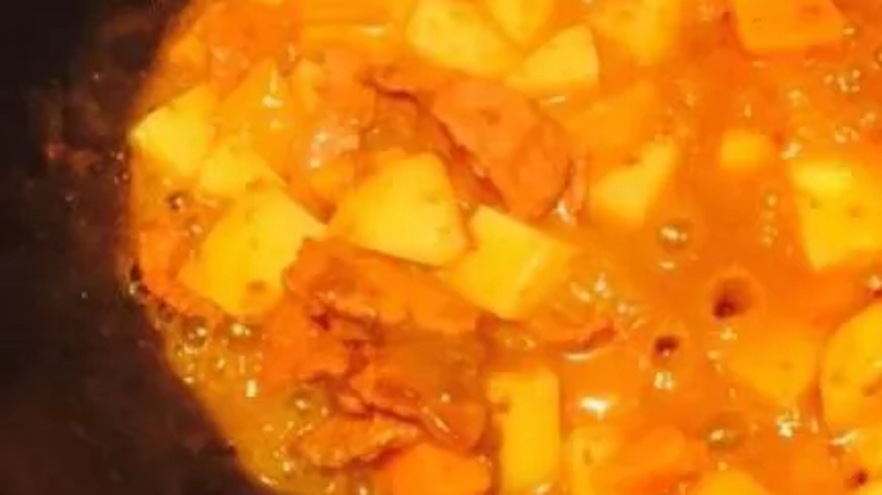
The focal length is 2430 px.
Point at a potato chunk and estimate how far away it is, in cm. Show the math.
Location: (250, 252)
Endpoints: (209, 299), (293, 201)
Span in the image = √((293 − 209)² + (299 − 201)²) = 129 px
Real span ≈ 2.8 cm
Distance from the camera = focal length × real span / span in the image = 2430 × 2.8 / 129 = 52.7 cm
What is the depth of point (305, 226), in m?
0.525
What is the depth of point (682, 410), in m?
0.512
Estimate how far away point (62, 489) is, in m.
0.474
